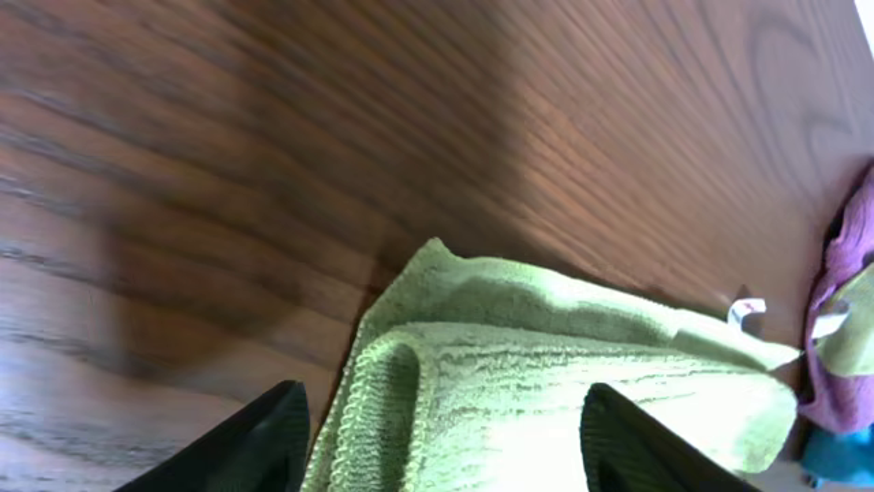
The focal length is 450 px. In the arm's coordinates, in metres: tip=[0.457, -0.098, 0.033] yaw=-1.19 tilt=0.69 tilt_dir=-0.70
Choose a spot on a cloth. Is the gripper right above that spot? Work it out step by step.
Cloth: at (489, 339)
Where the gripper would land: (381, 364)
Gap right in the image ≈ 0.028 m
Gap up in the image ≈ 0.004 m
Image right, in the arm's axes = (cos(yaw), sin(yaw)) = (cos(-1.19), sin(-1.19)) = (0.372, -0.928)
Image up, in the arm's axes = (-sin(yaw), cos(yaw)) = (0.928, 0.372)
Move = gap right × image right + gap up × image up = 0.028 × (0.372, -0.928) + 0.004 × (0.928, 0.372) = (0.014, -0.024) m
New position = tip + move = (0.457, -0.098) + (0.014, -0.024) = (0.471, -0.122) m
Distance to move = √(0.014² + (-0.024)²) = 0.028 m
Lined up (within 0.02 m)? 0.028 ≥ 0.02, so no
